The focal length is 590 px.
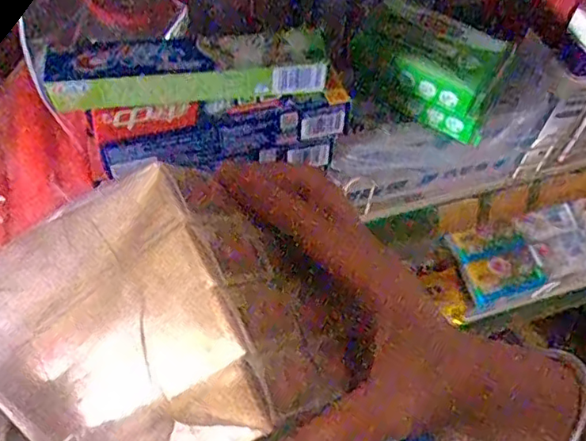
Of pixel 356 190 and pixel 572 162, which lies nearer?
pixel 356 190

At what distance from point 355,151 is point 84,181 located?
22.9 cm

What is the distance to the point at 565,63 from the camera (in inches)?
21.14

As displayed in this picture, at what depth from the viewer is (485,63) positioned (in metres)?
0.509

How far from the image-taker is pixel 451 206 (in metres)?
0.635

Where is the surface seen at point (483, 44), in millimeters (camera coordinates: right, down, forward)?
(157, -145, 489)

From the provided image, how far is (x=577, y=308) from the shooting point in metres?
1.311

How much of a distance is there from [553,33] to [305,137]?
0.243 meters

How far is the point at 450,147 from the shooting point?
56.7 cm

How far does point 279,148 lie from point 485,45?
19.2 centimetres

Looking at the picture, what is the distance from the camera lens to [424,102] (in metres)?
0.504

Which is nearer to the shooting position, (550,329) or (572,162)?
(572,162)

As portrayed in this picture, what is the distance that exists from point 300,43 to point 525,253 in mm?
664

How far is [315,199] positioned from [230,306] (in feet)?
1.040

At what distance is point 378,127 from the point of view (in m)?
0.521

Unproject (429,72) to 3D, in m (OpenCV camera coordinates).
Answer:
(0.110, -0.119, 0.478)

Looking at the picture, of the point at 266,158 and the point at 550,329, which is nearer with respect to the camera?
the point at 266,158

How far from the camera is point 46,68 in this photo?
418 mm

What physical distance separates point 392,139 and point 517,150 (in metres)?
0.154

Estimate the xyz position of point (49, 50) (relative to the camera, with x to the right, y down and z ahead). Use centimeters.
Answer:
(-17.2, -12.0, 41.8)

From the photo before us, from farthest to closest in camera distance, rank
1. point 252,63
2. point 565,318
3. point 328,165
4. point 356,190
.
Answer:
point 565,318, point 356,190, point 328,165, point 252,63

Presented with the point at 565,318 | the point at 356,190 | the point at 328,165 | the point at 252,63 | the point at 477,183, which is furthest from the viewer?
the point at 565,318

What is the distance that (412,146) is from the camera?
21.51 inches
